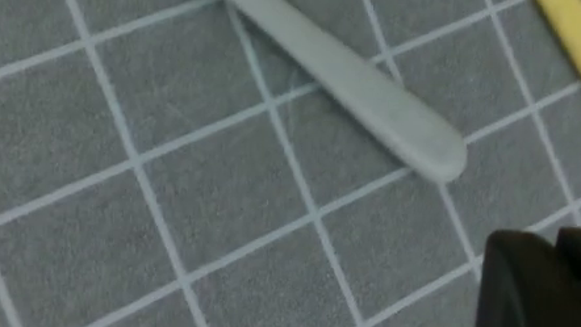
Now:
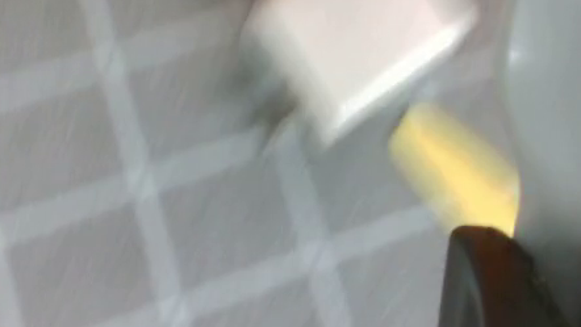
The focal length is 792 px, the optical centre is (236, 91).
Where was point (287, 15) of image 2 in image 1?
out of view
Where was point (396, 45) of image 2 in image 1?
out of view
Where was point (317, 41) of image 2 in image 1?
out of view
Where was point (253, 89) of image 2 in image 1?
out of view
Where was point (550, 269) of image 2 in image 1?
on the gripper
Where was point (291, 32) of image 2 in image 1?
out of view
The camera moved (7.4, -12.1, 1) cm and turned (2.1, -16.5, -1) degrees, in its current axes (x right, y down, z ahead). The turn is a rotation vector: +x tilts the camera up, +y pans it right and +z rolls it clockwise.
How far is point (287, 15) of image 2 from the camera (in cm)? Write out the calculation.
Match in image 1: out of view, so can't triangulate
Depth by eye: about 24.7 cm
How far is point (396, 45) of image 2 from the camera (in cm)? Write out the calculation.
Match in image 1: out of view, so can't triangulate
Depth by eye: about 24.7 cm
